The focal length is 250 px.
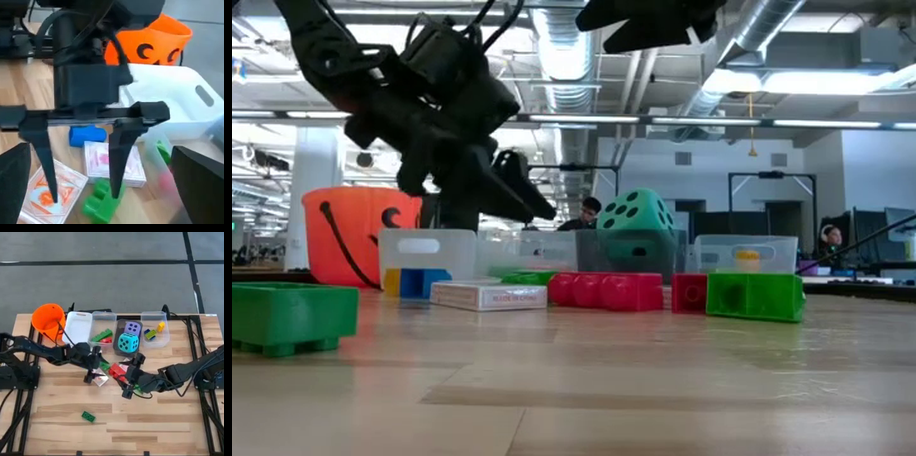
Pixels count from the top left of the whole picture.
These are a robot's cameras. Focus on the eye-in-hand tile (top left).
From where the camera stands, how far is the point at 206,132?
504 mm

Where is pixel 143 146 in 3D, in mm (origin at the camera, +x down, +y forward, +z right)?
(61, 450, 54)

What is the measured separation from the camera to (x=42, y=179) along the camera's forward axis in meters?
0.325

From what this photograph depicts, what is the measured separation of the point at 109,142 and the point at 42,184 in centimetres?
11.4

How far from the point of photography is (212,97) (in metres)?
0.520

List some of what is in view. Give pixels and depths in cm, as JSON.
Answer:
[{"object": "blue brick", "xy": [86, 136], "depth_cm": 39.2}]

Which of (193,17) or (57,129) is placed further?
(193,17)

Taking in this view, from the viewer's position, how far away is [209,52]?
3.266m

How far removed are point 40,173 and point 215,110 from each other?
353 mm

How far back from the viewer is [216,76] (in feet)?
9.279

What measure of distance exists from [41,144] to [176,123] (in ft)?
0.881

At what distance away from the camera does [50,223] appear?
0.939ft

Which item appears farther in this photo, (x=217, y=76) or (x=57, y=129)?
(x=217, y=76)

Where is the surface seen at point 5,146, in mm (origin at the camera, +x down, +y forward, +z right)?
(53, 358, -161)

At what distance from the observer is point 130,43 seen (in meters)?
0.499

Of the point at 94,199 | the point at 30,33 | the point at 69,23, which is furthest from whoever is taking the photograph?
the point at 30,33

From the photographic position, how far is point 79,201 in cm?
33.6

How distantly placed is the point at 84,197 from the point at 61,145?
94 mm
